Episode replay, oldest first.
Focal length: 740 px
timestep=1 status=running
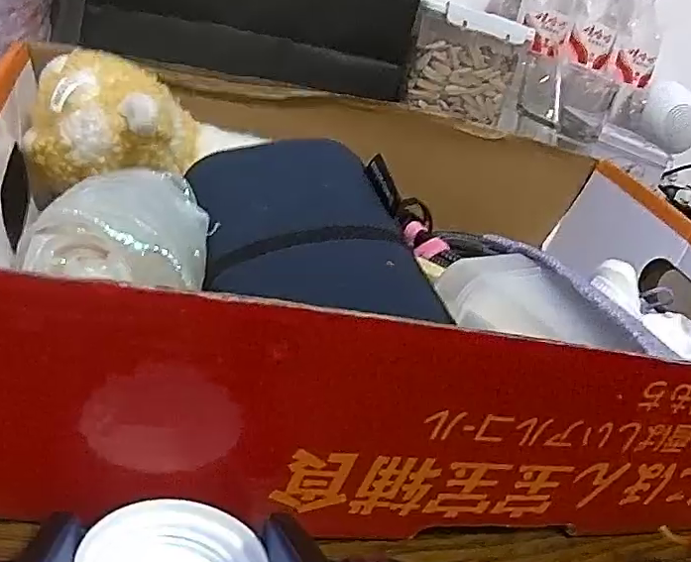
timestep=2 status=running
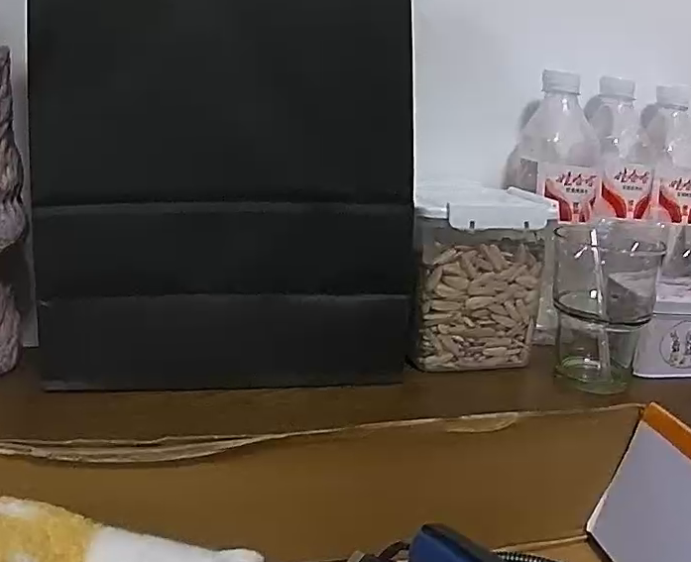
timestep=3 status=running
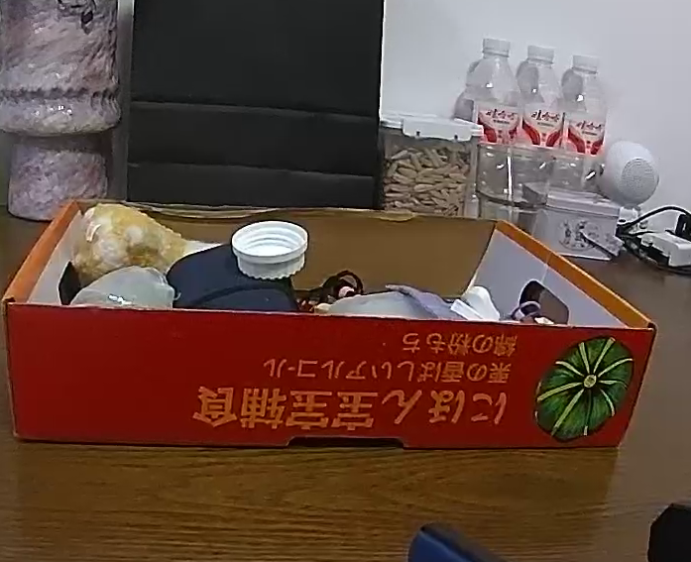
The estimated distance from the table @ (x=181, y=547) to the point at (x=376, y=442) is 12.4 cm.
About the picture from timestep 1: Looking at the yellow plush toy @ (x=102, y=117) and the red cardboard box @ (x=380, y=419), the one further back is the yellow plush toy.
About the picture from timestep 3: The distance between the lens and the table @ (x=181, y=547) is 27.6 cm.
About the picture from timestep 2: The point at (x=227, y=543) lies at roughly 28.8 cm from the camera.
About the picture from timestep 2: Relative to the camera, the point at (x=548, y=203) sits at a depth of 55.0 cm.
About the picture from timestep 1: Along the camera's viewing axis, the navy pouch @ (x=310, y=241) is 22.2 cm out.
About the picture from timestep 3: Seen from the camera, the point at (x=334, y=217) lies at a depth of 55.8 cm.
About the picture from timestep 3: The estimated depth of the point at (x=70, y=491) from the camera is 30.0 cm.
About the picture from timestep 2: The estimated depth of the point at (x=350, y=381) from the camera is 51.9 cm.
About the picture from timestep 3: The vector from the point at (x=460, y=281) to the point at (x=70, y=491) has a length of 37.3 cm.
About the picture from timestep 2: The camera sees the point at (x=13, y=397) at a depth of 46.9 cm.
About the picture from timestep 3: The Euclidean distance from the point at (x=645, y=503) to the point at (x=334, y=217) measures 31.0 cm.
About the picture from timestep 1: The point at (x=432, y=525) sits 19.5 cm from the camera.
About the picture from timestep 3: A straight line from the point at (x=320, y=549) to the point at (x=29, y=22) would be 61.0 cm long.
